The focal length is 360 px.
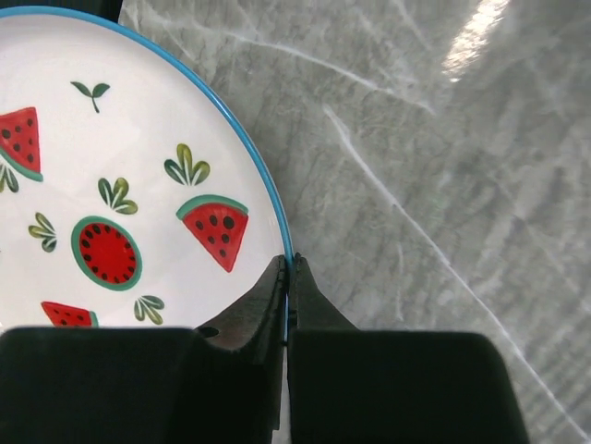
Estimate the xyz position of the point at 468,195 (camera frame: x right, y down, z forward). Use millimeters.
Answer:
(78, -11, 171)

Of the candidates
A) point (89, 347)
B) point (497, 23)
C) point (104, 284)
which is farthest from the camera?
point (104, 284)

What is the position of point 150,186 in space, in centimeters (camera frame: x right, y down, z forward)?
(-6.9, -1.5, 16.5)

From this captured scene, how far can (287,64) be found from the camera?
0.163 metres

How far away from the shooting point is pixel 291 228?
19.0cm

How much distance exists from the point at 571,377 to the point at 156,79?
255 mm

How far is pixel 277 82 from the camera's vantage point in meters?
0.166

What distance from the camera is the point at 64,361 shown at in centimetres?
3.2

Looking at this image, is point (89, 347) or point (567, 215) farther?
point (567, 215)

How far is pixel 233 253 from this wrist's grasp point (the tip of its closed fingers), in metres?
0.032

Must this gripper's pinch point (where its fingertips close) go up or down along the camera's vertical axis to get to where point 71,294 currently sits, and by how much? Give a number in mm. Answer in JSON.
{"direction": "down", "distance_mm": 23}

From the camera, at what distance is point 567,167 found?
16.0 cm

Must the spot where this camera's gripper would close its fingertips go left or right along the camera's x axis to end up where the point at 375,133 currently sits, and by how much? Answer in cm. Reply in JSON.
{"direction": "right", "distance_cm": 3.9}

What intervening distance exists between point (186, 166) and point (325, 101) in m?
0.069

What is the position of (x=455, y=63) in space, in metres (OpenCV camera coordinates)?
(0.065, -0.066, 0.152)

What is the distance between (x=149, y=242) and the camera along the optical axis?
6.92 inches

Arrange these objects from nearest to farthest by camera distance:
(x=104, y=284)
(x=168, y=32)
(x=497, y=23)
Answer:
(x=497, y=23), (x=168, y=32), (x=104, y=284)

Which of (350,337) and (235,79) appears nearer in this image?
(350,337)

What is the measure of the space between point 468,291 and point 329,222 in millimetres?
81

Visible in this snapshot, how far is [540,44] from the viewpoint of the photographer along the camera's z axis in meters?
0.145

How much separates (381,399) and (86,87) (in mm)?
172

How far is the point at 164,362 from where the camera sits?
0.032 meters

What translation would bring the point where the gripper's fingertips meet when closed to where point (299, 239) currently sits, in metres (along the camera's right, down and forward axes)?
(0.004, -0.008, 0.042)

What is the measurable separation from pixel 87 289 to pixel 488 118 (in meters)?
0.219

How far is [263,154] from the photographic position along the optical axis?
178mm

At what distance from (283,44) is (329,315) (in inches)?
4.95

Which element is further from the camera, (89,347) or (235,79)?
(235,79)
